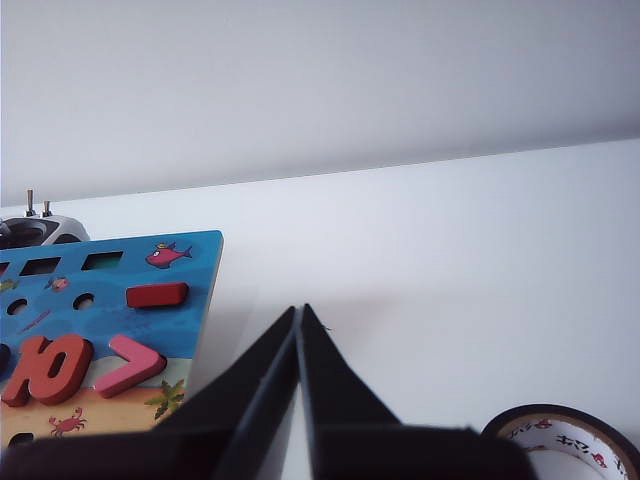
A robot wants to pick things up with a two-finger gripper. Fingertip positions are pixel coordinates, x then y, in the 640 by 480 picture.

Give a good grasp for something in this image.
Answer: [[80, 413], [171, 335]]

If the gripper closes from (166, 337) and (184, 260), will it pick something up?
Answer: Yes

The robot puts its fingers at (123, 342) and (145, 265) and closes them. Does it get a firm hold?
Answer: No

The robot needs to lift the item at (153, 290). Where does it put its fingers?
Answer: [[115, 299], [202, 298]]

